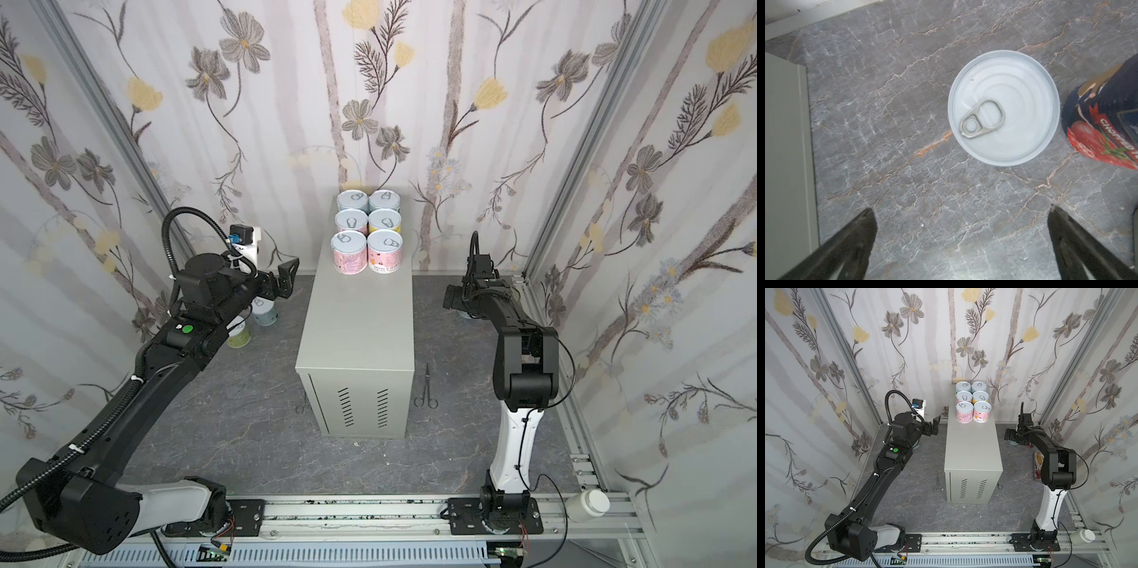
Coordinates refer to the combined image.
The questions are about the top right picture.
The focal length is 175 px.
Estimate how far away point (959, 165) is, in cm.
18.2
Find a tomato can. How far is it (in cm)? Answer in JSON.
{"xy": [1126, 120], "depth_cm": 9.6}
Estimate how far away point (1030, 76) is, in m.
0.127
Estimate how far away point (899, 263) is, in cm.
17.9
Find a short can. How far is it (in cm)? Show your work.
Location: (1004, 108)
Opposite edges: (1003, 50), (1003, 166)
Size in the image = 166 − 50 = 116 px
Actual size ≈ 8.1 cm
Distance from the camera = focal length × actual size / size in the image = 175 × 8.1 / 116 = 12.2 cm
